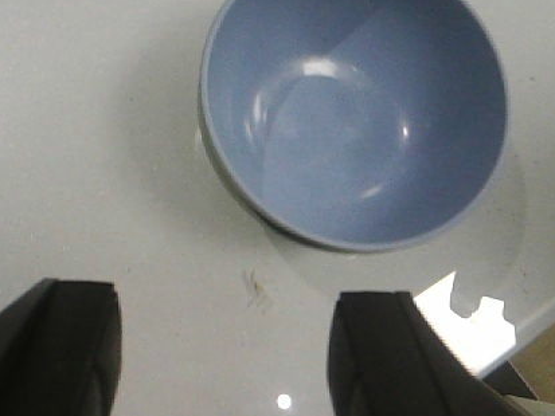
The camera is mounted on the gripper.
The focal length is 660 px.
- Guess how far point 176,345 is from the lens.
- 31.8 centimetres
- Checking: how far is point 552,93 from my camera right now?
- 36.4 centimetres
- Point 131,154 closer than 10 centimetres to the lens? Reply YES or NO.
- NO
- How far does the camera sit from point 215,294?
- 32.4 centimetres
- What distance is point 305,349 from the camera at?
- 32.6 centimetres
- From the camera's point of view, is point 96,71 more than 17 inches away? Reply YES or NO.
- NO
